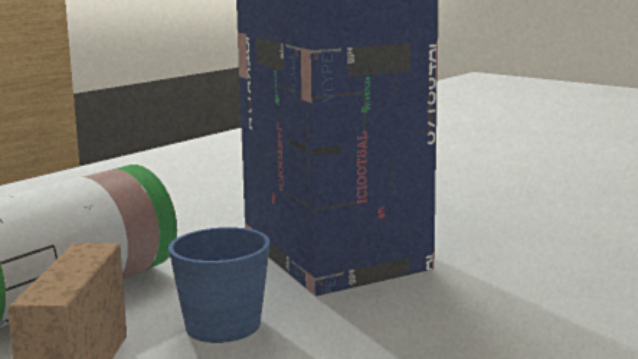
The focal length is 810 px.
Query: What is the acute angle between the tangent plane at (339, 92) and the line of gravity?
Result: roughly 0°
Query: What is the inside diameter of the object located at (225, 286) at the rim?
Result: roughly 2.0 inches
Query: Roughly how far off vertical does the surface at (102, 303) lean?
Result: roughly 0°
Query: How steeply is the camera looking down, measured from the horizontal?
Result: roughly 16°
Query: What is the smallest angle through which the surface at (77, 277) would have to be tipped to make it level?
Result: roughly 1°
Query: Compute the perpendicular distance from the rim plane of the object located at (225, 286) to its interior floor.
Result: roughly 1.8 inches
